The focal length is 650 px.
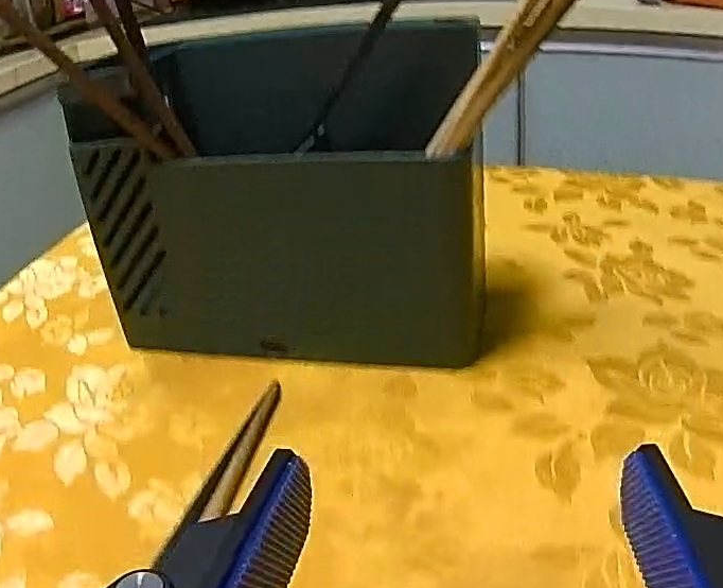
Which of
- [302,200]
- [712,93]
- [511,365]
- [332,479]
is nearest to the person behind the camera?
[332,479]

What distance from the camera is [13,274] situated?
100.9 cm

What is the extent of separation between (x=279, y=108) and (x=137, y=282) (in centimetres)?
12.3

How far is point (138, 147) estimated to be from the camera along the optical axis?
0.30 m

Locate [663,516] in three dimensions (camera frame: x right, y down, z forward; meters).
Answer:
(0.046, 0.035, 0.090)

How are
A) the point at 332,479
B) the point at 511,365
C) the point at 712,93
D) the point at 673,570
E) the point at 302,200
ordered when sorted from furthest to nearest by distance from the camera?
the point at 712,93, the point at 511,365, the point at 302,200, the point at 332,479, the point at 673,570

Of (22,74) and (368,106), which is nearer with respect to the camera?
(368,106)

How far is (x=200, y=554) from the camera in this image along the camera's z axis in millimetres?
89

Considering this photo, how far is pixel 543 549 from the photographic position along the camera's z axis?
22.5 cm

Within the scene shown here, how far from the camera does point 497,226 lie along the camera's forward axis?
466 mm

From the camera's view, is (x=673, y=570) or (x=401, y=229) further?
(x=401, y=229)

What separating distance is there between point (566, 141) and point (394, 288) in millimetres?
755

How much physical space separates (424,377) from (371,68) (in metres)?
0.15

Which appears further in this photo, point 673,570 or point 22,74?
point 22,74

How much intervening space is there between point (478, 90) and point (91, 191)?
0.678 ft

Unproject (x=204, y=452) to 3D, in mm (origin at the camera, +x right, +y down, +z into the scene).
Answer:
(-75, 73, 295)

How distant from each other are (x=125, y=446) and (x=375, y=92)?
0.690 feet

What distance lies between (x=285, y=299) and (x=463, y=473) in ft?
0.41

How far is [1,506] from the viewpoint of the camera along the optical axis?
271mm

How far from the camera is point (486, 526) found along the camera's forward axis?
23.9cm

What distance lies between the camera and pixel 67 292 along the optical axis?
1.493ft

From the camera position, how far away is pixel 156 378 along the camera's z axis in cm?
35.1

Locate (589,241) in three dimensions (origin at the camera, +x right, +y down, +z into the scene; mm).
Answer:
(158, -37, 433)
